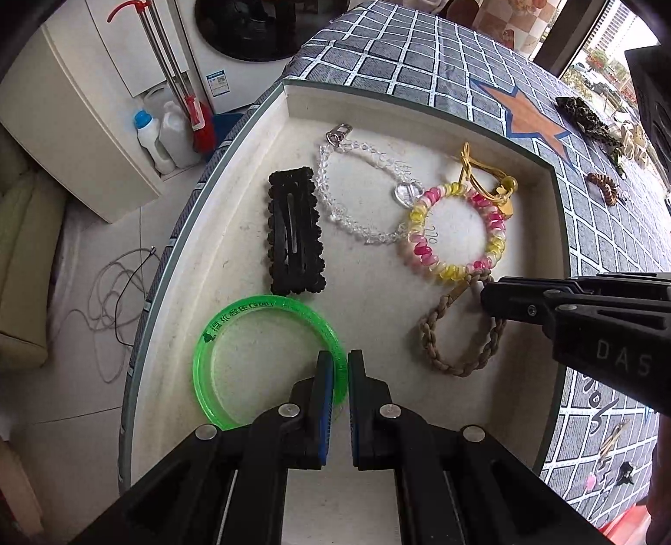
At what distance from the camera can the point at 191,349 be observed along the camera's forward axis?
130 millimetres

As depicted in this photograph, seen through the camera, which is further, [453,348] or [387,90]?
[387,90]

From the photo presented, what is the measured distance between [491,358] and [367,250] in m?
0.097

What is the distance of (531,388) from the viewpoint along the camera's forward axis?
11.7cm

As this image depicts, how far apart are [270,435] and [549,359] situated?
0.151 metres

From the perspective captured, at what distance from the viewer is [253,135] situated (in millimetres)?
151

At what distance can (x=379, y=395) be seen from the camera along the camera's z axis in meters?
0.085

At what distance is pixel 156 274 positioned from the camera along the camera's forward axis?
0.144 m

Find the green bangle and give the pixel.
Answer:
(235, 336)

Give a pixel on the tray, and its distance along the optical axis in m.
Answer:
(375, 311), 0.138 m

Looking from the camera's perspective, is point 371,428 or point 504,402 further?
point 504,402

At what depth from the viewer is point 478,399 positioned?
124 mm

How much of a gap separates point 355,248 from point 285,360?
7.1 centimetres

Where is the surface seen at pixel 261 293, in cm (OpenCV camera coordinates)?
(-4.0, 1.1, 14.1)

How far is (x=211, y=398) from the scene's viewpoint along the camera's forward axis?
0.120 meters

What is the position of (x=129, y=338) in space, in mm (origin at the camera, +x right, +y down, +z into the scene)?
(-670, 199, 659)

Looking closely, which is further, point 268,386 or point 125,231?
point 125,231

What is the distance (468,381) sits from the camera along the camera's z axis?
12.7 cm

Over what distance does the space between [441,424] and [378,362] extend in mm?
51
